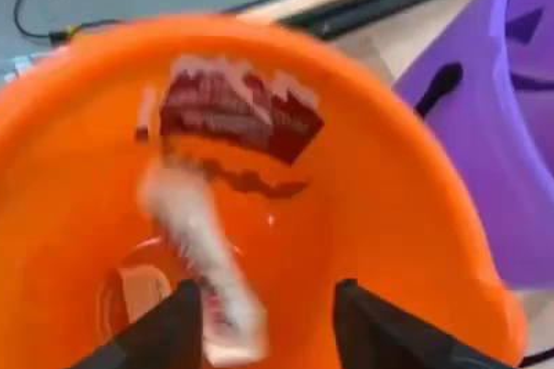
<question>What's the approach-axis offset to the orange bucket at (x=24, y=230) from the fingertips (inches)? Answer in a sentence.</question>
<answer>The forward offset of the orange bucket at (x=24, y=230) from the gripper's fingertips along the tool axis is 1.5 inches.</answer>
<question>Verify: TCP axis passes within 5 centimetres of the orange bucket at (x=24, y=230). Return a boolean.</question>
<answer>false</answer>
